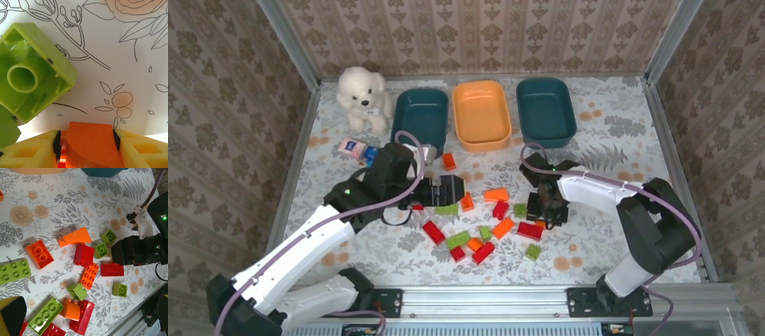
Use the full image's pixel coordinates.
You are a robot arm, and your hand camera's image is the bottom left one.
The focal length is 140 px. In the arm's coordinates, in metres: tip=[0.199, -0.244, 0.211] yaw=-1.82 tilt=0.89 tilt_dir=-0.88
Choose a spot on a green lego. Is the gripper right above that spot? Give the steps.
Green lego: at (8, 272)
Going straight down, the gripper lands at: (28, 291)
Error right in the picture ≈ -0.037 m
Error up in the picture ≈ 0.032 m
Picture right, in the arm's axes = (cos(yaw), sin(yaw)) = (cos(-1.82), sin(-1.82)) = (-0.247, -0.969)
Picture up, in the arm's axes = (-sin(yaw), cos(yaw)) = (0.969, -0.247)
Move = error right × picture right + error up × picture up = -0.037 × (-0.247, -0.969) + 0.032 × (0.969, -0.247) = (0.040, 0.028) m
Goal = tip + move = (0.199, -0.244) + (0.040, 0.028) = (0.239, -0.216) m
Distance to move = √(0.040² + 0.028²) = 0.049 m
Lined up (within 0.02 m)? 0.049 ≥ 0.02, so no
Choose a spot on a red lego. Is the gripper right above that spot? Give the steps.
Red lego: at (84, 255)
Going straight down, the gripper lands at: (28, 291)
Error right in the picture ≈ 0.100 m
Error up in the picture ≈ 0.072 m
Picture right, in the arm's axes = (cos(yaw), sin(yaw)) = (cos(-1.82), sin(-1.82)) = (-0.247, -0.969)
Picture up, in the arm's axes = (-sin(yaw), cos(yaw)) = (0.969, -0.247)
Move = error right × picture right + error up × picture up = 0.100 × (-0.247, -0.969) + 0.072 × (0.969, -0.247) = (0.045, -0.115) m
Goal = tip + move = (0.199, -0.244) + (0.045, -0.115) = (0.244, -0.359) m
Distance to move = √(0.045² + (-0.115)²) = 0.123 m
Lined up (within 0.02 m)? 0.123 ≥ 0.02, so no
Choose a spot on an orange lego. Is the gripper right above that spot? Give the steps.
Orange lego: at (89, 276)
Going straight down, the gripper lands at: (28, 291)
Error right in the picture ≈ 0.130 m
Error up in the picture ≈ 0.029 m
Picture right, in the arm's axes = (cos(yaw), sin(yaw)) = (cos(-1.82), sin(-1.82)) = (-0.247, -0.969)
Picture up, in the arm's axes = (-sin(yaw), cos(yaw)) = (0.969, -0.247)
Move = error right × picture right + error up × picture up = 0.130 × (-0.247, -0.969) + 0.029 × (0.969, -0.247) = (-0.004, -0.133) m
Goal = tip + move = (0.199, -0.244) + (-0.004, -0.133) = (0.195, -0.377) m
Distance to move = √((-0.004)² + (-0.133)²) = 0.133 m
Lined up (within 0.02 m)? 0.133 ≥ 0.02, so no
